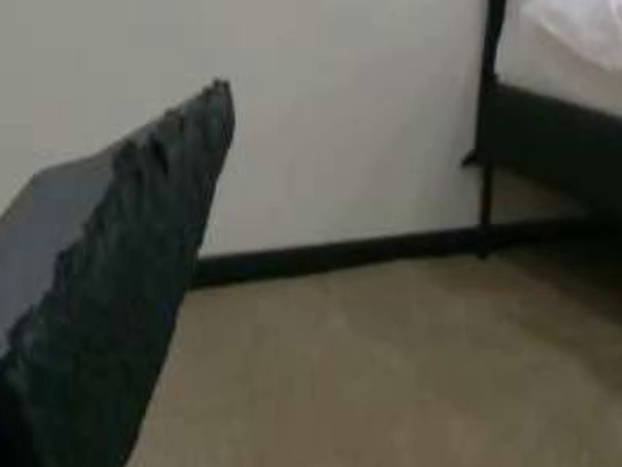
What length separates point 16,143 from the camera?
1.365 meters

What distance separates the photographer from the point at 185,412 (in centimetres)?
117.2

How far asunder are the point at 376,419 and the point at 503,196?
835 mm

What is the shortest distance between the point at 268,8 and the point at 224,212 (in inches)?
12.05

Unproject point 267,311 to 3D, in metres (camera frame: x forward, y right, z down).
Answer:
(1.490, -0.073, 0.104)

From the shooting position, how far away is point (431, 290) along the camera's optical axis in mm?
1625

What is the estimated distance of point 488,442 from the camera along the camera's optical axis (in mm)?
1117

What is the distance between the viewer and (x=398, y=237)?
1.746 metres

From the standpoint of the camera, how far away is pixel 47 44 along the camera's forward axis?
135.3cm

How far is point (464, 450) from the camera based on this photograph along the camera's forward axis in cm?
110.0

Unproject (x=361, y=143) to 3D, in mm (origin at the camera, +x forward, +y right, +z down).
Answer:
(1656, 110, -146)

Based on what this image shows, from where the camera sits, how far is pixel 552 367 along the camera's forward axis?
1.326 m

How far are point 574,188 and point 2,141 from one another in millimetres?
1044

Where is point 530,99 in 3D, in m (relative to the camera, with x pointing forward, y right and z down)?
(1.617, 0.479, -0.218)

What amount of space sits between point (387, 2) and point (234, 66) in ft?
1.157

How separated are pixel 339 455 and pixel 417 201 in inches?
29.68

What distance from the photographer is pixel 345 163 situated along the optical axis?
5.410 feet
